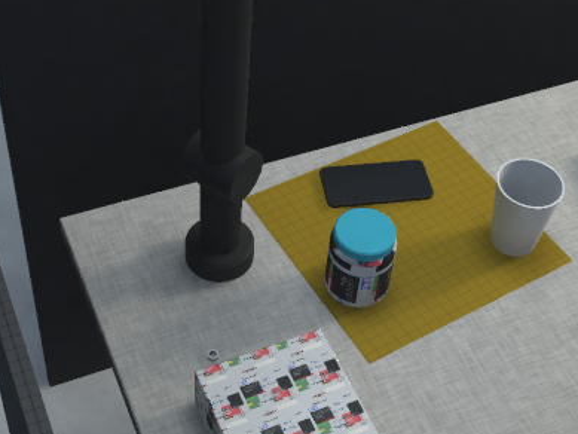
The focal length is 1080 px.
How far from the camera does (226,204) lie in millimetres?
1296

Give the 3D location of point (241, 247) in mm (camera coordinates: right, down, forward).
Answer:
(-60, 38, 1377)

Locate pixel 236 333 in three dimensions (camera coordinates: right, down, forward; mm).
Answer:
(-63, 142, 1333)

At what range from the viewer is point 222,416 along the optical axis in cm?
118.5

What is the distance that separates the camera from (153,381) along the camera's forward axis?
50.47 inches

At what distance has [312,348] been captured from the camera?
49.19 inches

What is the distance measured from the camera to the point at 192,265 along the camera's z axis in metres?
1.376

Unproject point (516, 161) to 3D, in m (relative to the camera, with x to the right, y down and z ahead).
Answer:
(0.297, -0.072, 1.402)

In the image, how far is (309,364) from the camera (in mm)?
1235

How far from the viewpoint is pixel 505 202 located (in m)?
1.366

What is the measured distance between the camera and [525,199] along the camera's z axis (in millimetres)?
1447

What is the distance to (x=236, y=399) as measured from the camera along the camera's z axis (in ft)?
3.938
